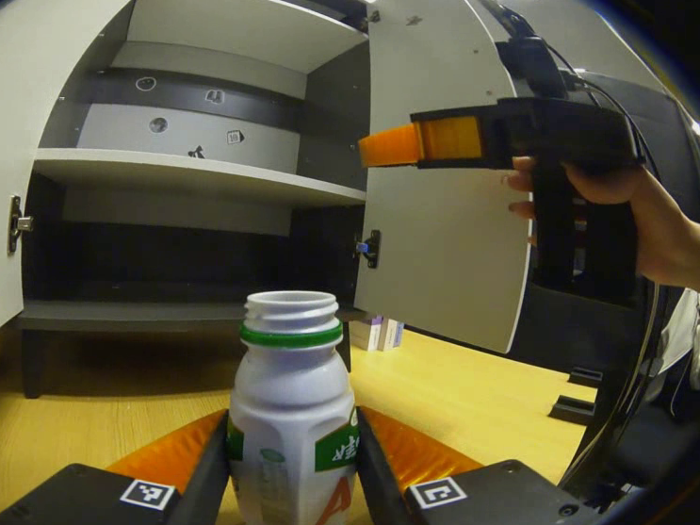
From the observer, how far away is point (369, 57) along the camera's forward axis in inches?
18.56

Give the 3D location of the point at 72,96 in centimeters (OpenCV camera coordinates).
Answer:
(-35.6, -27.9, 21.2)

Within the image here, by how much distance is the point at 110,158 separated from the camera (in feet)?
0.692

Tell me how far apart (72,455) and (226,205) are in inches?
20.77

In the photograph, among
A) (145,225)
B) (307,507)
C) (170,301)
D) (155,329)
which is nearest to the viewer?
(307,507)

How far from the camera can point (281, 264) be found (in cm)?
62.5

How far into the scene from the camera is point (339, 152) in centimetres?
54.0

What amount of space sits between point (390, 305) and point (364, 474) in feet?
0.977

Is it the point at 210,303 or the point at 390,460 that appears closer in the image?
the point at 390,460

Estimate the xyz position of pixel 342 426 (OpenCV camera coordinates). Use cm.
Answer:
(0.0, 7.1, 10.0)

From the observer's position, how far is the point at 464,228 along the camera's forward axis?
31.1 cm

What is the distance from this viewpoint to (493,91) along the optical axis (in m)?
0.279

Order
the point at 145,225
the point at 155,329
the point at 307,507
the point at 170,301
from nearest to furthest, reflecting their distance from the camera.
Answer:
the point at 307,507 → the point at 155,329 → the point at 170,301 → the point at 145,225

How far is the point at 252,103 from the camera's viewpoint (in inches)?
21.58

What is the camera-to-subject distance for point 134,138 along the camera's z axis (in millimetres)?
409

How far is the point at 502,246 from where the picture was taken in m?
0.278

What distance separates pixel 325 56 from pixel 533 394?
0.893 metres

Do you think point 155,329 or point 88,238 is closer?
point 155,329

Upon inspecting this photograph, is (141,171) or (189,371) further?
(189,371)

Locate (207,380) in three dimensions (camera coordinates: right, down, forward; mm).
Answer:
(-198, 193, 365)

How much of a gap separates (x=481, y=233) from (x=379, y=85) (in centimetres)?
34.5

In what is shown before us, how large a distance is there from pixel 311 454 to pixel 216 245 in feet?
1.715
